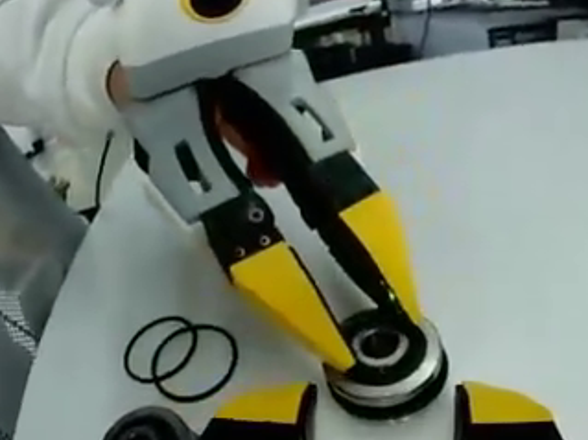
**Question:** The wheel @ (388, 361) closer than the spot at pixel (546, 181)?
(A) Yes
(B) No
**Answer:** A

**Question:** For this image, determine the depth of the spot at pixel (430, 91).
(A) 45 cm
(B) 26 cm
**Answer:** A

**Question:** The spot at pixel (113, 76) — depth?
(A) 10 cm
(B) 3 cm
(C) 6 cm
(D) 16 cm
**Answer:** D

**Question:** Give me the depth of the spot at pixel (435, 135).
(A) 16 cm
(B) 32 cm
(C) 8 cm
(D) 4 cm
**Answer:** B

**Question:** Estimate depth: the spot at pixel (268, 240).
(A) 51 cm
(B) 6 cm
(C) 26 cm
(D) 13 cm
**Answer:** D

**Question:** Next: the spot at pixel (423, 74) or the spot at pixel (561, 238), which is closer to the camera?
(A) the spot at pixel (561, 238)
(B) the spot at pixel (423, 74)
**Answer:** A

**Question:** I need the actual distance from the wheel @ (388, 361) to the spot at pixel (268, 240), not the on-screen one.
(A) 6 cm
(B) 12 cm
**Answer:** A

